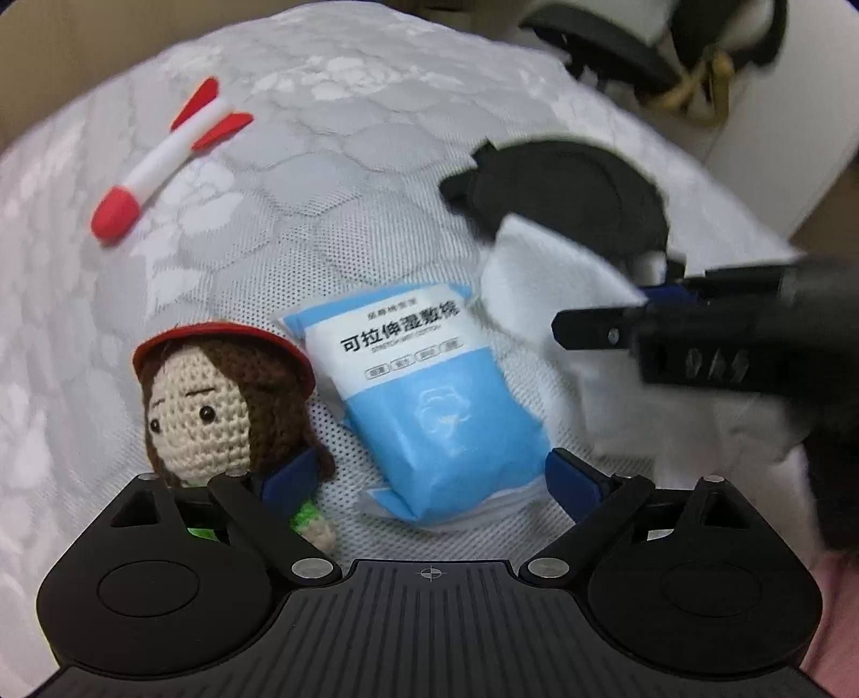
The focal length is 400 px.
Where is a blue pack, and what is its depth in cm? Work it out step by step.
Position in the image: (407, 360)
Edges: (369, 291), (478, 506)
Apparent size = √((478 − 369)² + (506 − 291)²) = 241 px
Real size ≈ 8.4 cm
Distance = focal length × real size ÷ apparent size = 400 × 8.4 ÷ 241 = 13.9 cm
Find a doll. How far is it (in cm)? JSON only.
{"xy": [225, 389], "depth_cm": 11.4}
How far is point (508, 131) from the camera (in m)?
0.284
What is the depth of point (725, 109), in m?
0.569
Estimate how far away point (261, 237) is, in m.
0.208
